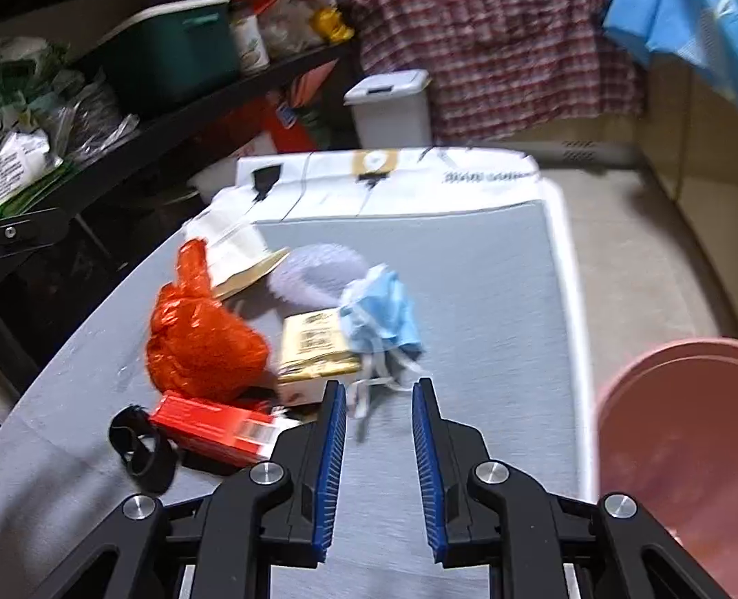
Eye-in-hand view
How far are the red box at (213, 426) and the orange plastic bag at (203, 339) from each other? 50 mm
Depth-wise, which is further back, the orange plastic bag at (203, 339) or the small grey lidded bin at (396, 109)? the small grey lidded bin
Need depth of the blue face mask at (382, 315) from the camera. 252 mm
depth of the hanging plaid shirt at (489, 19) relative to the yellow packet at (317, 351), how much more 648 mm
